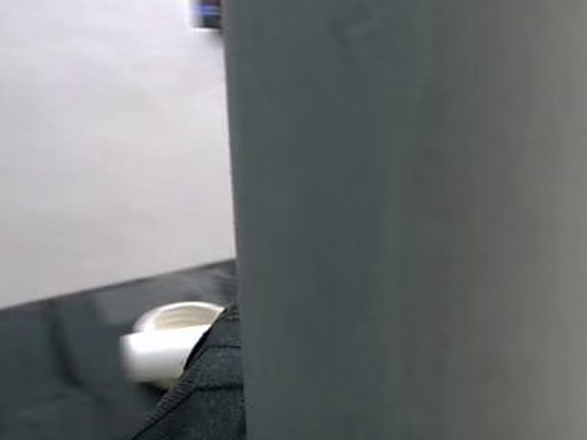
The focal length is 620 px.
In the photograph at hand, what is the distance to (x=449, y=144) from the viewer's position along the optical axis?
57 millimetres

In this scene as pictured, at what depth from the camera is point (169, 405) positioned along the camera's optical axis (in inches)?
2.73

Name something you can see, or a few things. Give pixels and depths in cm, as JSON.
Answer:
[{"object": "leg", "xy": [452, 223], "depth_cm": 5.7}]

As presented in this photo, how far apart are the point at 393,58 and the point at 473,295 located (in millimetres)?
23

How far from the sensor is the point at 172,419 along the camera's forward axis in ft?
0.220

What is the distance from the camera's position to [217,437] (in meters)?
0.063

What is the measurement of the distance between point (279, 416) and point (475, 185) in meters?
0.028

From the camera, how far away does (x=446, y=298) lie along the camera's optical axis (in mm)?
56

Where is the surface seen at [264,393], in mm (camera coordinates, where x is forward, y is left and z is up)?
(58, 3, -16)

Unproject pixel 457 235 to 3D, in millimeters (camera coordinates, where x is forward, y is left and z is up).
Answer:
(57, -16, -2)

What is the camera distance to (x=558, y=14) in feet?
0.185

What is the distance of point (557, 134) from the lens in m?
0.057

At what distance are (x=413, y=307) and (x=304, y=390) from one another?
0.013 metres

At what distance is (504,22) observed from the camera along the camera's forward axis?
56 mm

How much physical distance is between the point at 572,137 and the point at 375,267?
2.3cm
